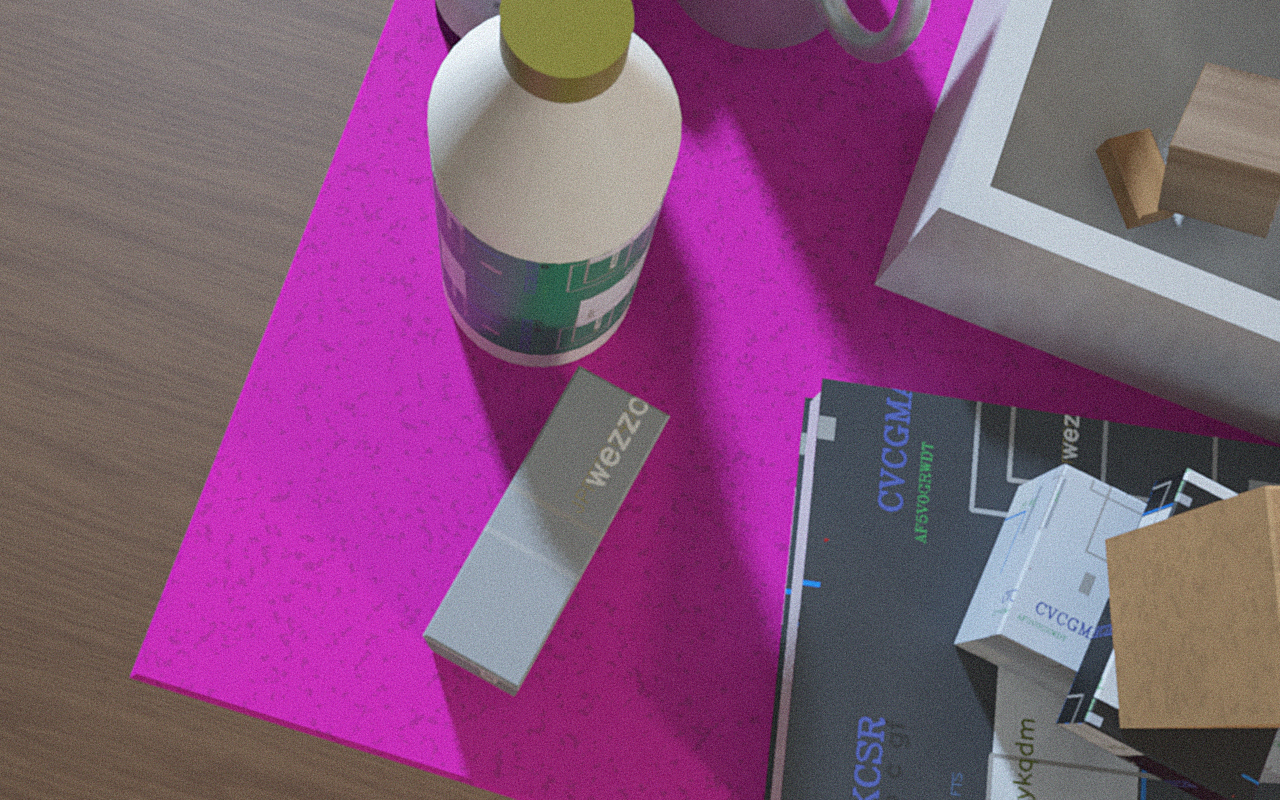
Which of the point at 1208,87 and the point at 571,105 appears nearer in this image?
the point at 571,105

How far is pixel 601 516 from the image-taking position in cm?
41.2

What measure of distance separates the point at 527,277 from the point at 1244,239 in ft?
0.924

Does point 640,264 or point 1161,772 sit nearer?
point 1161,772

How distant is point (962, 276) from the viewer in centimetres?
47.3

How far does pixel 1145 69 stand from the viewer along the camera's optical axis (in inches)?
21.00

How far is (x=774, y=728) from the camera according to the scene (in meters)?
0.465

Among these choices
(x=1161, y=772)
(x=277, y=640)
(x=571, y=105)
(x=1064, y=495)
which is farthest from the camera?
(x=277, y=640)

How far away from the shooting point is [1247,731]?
391mm

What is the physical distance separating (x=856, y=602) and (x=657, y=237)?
144 millimetres

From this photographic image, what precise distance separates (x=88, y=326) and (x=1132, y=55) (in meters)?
0.855

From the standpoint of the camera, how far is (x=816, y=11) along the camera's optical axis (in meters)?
0.503

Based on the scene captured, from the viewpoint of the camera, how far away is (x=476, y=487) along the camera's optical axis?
0.474 m

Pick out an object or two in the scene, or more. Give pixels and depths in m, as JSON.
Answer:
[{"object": "block", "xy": [1134, 176], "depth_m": 0.509}, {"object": "box", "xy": [544, 531], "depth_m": 0.409}]

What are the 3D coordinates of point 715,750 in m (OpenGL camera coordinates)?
(0.024, -0.113, -0.462)

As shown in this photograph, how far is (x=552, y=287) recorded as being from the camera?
0.402 meters

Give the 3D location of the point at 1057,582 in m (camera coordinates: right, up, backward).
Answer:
(0.121, -0.053, -0.417)

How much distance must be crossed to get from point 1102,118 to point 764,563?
0.686ft
